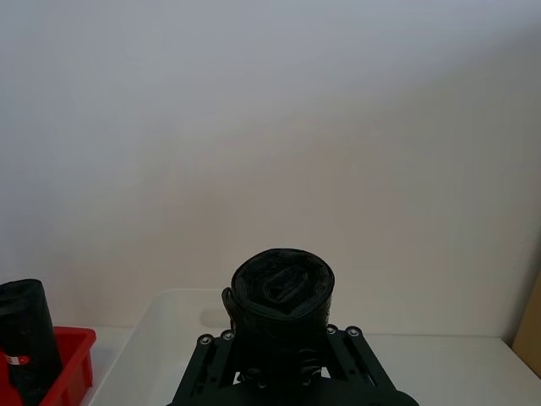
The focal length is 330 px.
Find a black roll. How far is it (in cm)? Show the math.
Location: (276, 300)
Endpoints: (230, 316), (328, 316)
Size in pixels = 328 − 230 = 98 px
True size ≈ 3.7 cm
Depth = focal length × true size ÷ size in pixels = 330 × 3.7 ÷ 98 = 12.5 cm
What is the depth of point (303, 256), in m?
0.141
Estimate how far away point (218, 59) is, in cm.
40.9
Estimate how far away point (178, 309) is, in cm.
43.7
